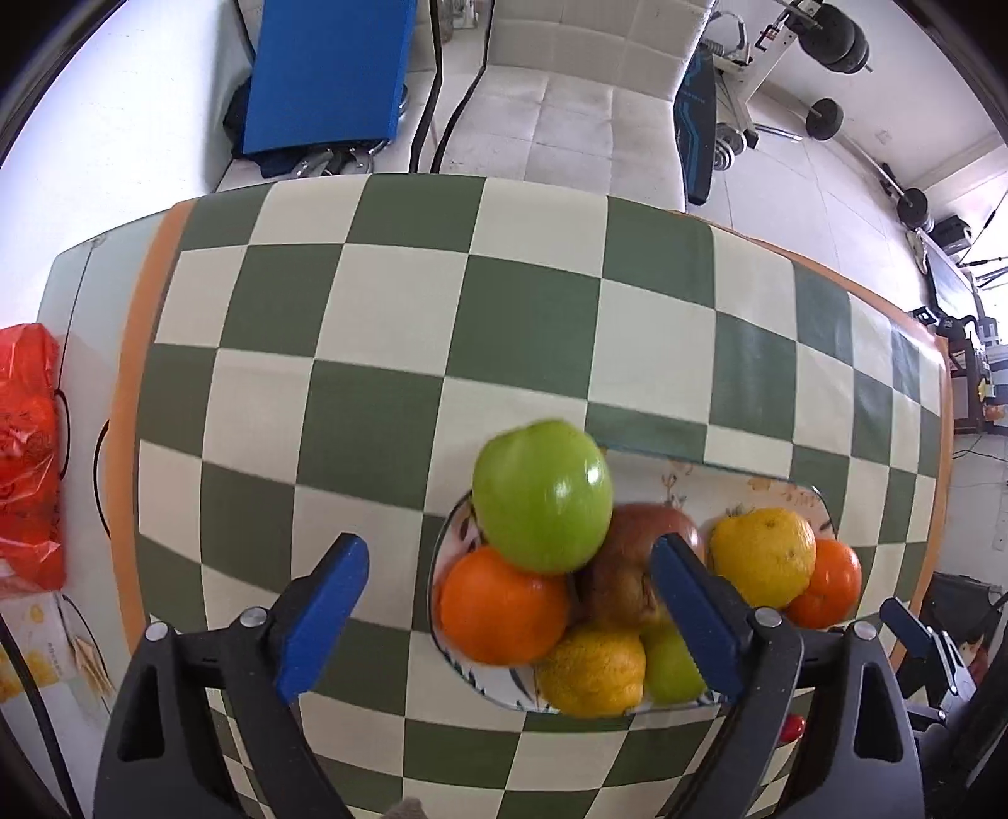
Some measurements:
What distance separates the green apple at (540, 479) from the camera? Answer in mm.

134 millimeters

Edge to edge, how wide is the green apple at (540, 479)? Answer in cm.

5.3 centimeters

